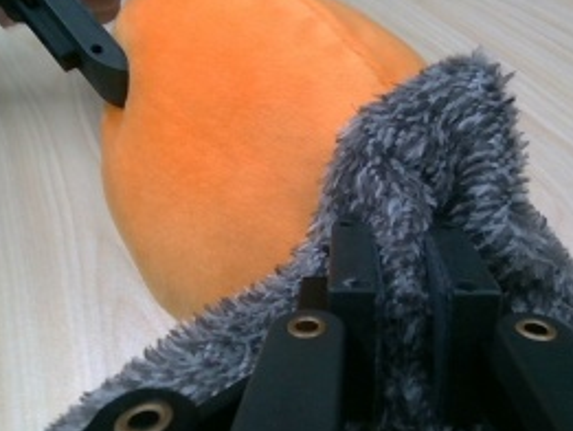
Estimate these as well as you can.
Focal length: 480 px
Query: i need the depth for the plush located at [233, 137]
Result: about 14.8 cm
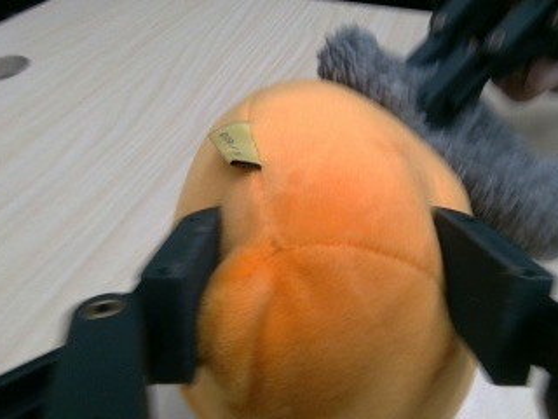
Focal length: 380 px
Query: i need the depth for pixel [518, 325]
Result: about 6.6 cm
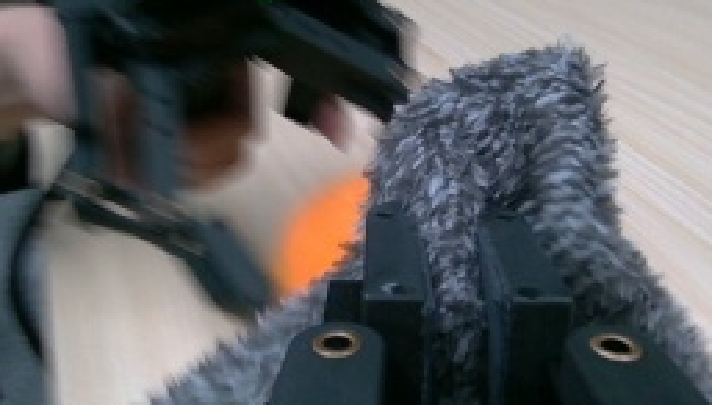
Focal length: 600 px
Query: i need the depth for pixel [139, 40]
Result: about 17.2 cm
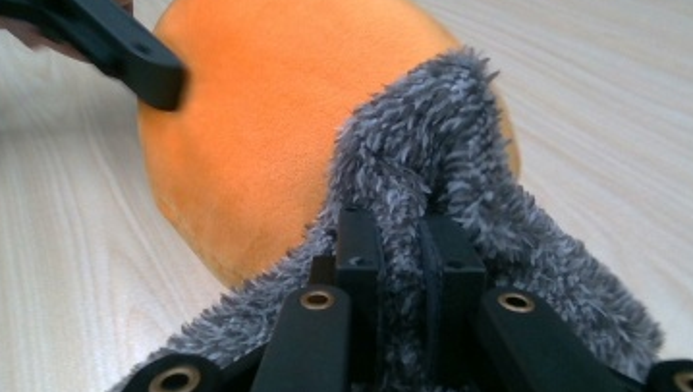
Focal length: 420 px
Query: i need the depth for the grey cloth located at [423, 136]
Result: about 9.2 cm
